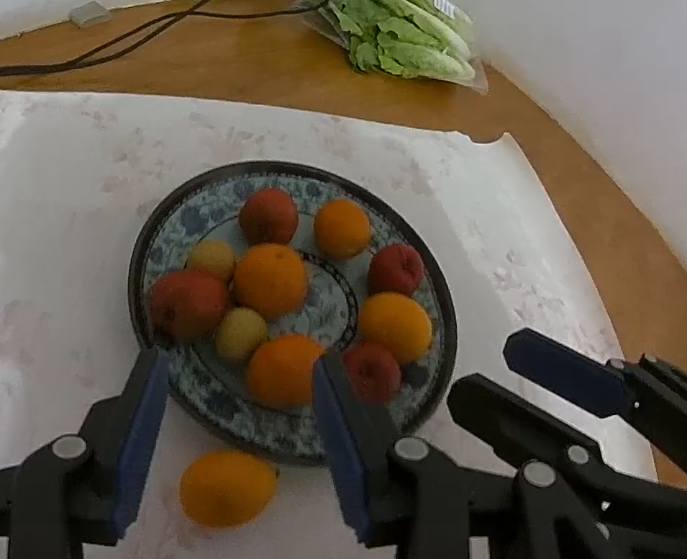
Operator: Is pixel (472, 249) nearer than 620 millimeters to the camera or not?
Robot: Yes
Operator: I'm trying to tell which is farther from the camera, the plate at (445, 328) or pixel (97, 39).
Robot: Pixel (97, 39)
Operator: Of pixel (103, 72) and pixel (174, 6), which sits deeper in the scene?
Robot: Pixel (174, 6)
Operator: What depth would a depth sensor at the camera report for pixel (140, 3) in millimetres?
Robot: Approx. 361 millimeters
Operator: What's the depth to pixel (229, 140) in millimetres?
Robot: Approx. 289 millimeters
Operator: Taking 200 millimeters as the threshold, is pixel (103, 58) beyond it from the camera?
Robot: Yes
